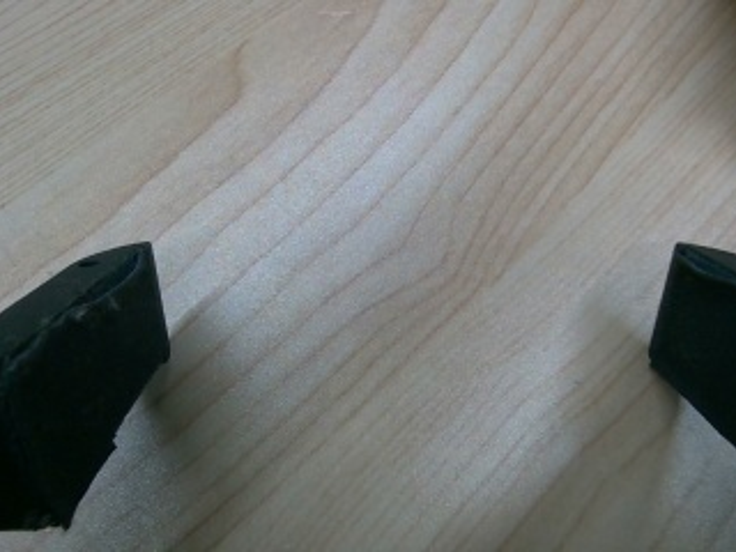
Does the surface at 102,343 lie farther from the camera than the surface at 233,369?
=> no
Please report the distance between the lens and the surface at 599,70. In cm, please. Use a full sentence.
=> The surface at 599,70 is at a depth of 12.2 cm.
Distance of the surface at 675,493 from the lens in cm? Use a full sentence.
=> From the lens, the surface at 675,493 is about 8.6 cm away.
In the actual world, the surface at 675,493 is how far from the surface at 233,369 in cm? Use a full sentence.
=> The segment joining the surface at 675,493 and the surface at 233,369 has a length of 8.2 cm.
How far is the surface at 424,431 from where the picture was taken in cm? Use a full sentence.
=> The surface at 424,431 is at a depth of 9.0 cm.
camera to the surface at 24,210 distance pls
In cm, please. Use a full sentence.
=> The surface at 24,210 is at a depth of 10.8 cm.
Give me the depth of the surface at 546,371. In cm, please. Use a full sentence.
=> The camera depth at the surface at 546,371 is 9.4 cm.
